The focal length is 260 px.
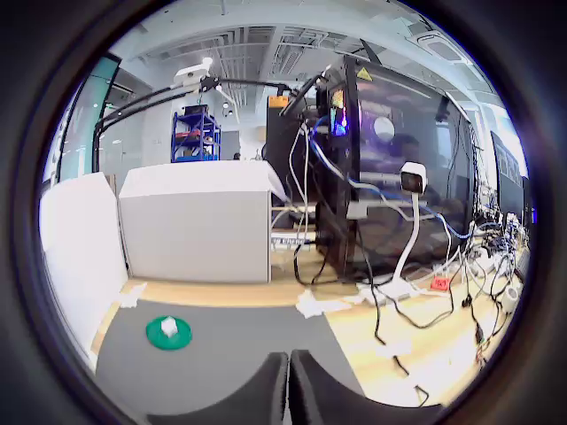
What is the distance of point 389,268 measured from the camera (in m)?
0.518

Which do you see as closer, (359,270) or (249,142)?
(359,270)

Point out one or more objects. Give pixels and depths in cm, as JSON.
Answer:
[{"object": "terminal", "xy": [169, 328], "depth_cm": 30.1}]

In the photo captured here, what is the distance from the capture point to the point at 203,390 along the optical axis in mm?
200

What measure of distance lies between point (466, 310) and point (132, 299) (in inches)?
26.62

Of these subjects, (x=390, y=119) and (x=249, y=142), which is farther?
(x=249, y=142)

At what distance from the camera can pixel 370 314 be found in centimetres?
38.0

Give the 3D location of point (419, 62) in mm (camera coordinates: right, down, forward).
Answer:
(1780, -2104, 1933)

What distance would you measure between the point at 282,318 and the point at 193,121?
4400 mm

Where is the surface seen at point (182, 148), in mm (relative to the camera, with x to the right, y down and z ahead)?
(-2020, -1388, 4299)

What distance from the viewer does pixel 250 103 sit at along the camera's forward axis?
192.21 inches

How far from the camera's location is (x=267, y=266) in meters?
0.502

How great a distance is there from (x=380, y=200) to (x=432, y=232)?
19.7cm

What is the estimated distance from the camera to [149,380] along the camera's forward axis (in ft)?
0.593

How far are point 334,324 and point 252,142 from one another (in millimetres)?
5235

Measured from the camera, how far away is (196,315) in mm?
372

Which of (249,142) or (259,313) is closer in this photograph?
(259,313)

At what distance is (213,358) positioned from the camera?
10.71 inches
